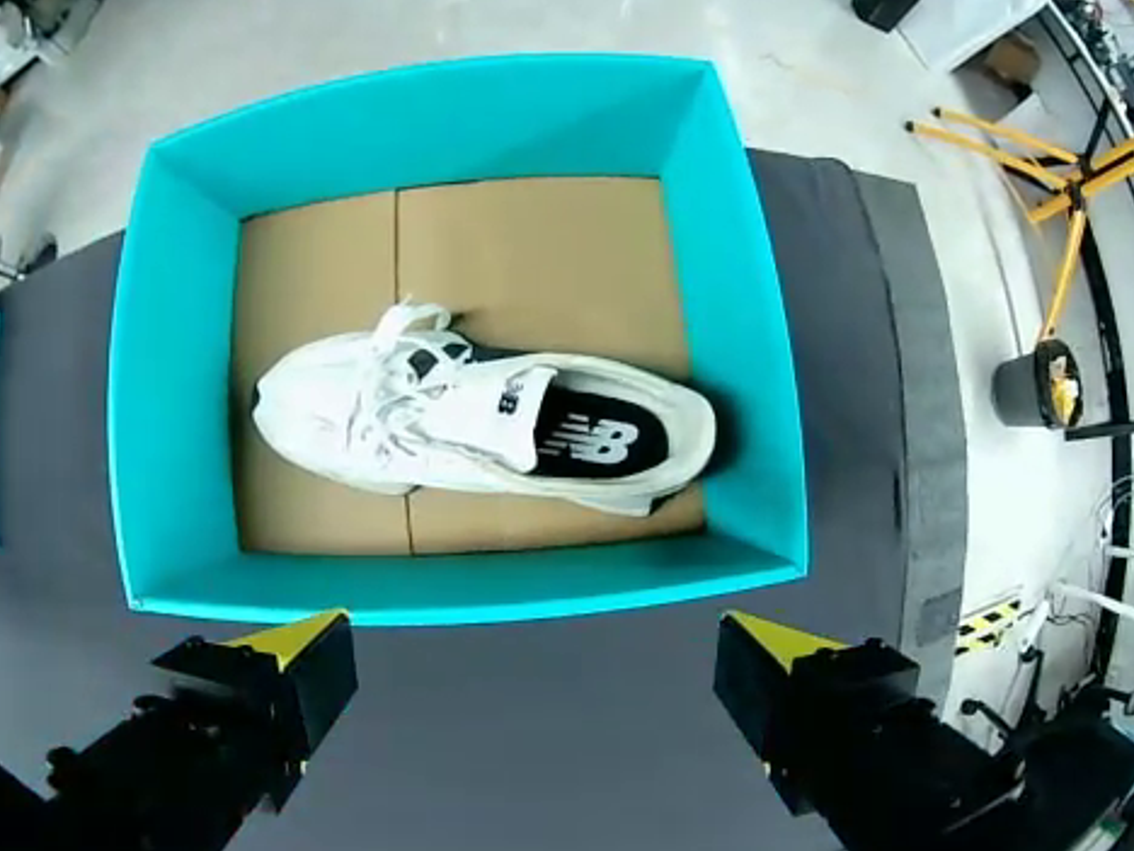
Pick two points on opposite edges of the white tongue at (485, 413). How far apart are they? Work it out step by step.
True size ≈ 4.4 cm
Edge pixels: (477, 450), (496, 364)
Size in the image = √((496 - 477)² + (450 - 364)²) = 88 px
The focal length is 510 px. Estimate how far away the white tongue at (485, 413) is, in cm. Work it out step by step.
Depth = focal length · true size / size in the image = 510 · 4.4 / 88 = 25.5 cm
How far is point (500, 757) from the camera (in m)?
0.346
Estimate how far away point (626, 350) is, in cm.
35.9
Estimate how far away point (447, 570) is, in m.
0.293
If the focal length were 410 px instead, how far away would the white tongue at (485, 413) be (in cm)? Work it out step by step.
Depth = focal length · true size / size in the image = 410 · 4.4 / 88 = 20.5 cm
